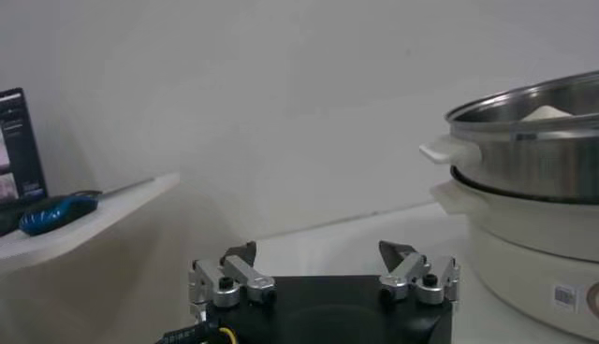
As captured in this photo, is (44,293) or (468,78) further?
(44,293)

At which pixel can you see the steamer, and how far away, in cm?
(533, 159), 26.1 cm

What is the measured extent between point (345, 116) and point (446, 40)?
24.5 cm

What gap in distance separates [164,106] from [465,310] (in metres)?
0.680

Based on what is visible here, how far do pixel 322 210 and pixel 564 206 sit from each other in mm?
496

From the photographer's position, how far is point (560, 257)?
27.5 cm

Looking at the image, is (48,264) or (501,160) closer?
(501,160)

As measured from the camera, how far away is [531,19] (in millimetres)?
579

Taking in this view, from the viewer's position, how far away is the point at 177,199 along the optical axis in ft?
2.432

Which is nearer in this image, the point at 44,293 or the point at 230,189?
the point at 230,189

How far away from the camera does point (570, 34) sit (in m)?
0.578

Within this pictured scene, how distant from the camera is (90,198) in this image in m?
0.462

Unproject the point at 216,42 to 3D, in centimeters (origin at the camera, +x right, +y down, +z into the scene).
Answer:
(-18.1, -27.9, 64.5)

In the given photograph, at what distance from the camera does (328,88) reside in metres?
0.647

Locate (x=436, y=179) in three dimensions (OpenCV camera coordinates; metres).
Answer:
(0.295, 0.011, 0.674)

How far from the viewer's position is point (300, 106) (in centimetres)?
66.1

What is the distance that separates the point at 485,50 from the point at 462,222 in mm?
342

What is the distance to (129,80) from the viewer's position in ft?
2.238
